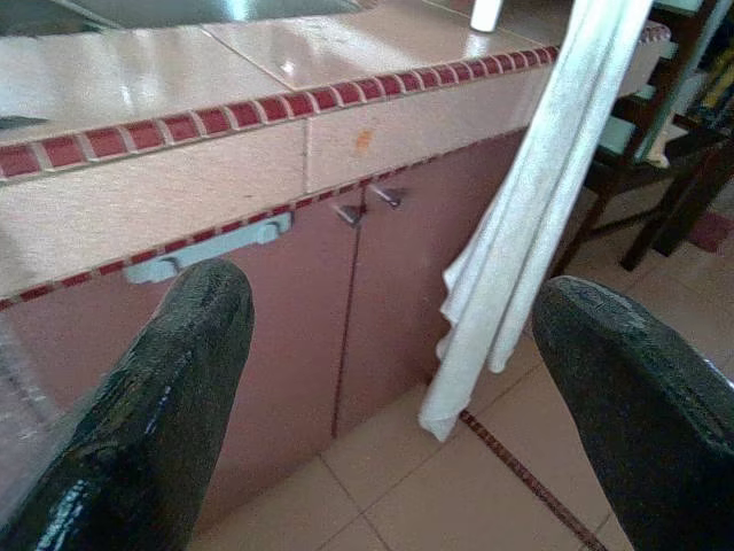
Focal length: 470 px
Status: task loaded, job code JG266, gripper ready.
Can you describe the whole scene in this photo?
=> A tiled counter with a red-trimmed edge stands above reddish-brown cabinet doors, and a long white cloth hangs down beside them. The floor is covered in light tiles with a dark decorative strip, and dark wooden furniture stands in the background. Two dark gripper fingers reach in from the lower left and lower right.
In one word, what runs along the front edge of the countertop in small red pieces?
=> Tiles
In three-dimensional space, how far apart are the surface at [529, 113] and the surface at [449, 466] in cm? Answer in JSON.
=> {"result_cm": 67.3}
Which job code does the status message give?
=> The job code is JG266.
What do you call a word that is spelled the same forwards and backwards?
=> A palindrome
What distance separates the door handles at [349, 216] from the camera in cm? Answer in JSON.
=> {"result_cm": 49.3}
Judging from the image, how far is the surface at [374, 496] from the door handles at [349, 216] in cm? Answer in JSON.
=> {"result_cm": 58.8}
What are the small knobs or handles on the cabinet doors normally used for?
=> They are used for pulling the cabinet doors open and shut.
